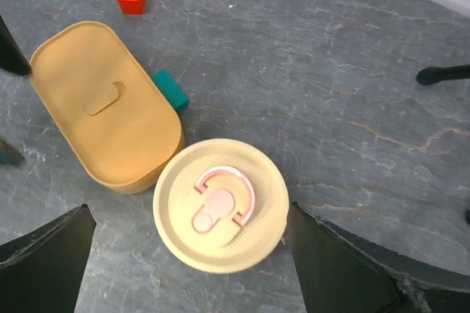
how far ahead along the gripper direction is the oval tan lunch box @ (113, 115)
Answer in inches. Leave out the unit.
7.1

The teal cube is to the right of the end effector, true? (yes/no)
No.

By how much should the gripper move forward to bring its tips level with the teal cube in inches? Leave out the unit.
8.7

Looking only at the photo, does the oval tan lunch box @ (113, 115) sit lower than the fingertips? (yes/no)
No.

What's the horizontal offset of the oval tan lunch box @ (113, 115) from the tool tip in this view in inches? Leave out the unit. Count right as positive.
-3.1

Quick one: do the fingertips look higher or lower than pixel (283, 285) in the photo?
Higher.

